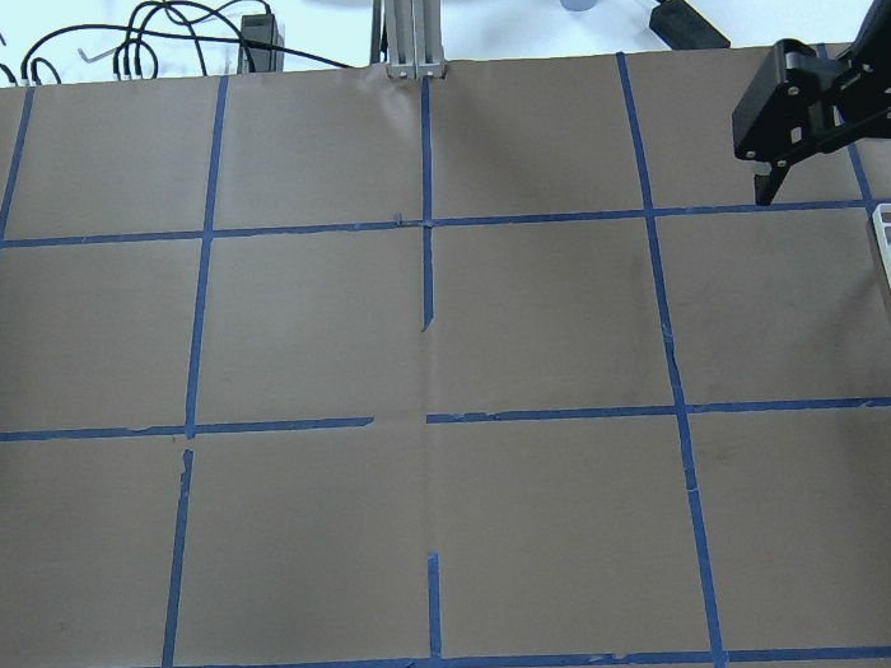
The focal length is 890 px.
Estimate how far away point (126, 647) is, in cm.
80.5
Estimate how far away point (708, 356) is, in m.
0.899
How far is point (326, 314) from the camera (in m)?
0.942
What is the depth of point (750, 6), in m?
1.201
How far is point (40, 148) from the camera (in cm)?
105.5
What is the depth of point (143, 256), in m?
0.990
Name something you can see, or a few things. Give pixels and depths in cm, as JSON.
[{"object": "black power adapter", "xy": [673, 22], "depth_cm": 116.4}]
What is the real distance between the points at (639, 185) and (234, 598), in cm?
62.1
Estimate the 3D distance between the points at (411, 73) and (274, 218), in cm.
24.7
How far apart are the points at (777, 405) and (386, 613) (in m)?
0.429
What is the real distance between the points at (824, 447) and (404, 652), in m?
0.444
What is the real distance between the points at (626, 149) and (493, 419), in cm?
37.1
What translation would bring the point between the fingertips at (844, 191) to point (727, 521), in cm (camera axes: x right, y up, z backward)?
4.5, -22.1, -31.7
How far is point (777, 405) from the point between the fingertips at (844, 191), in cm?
38.9
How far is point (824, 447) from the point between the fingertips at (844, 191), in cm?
40.0
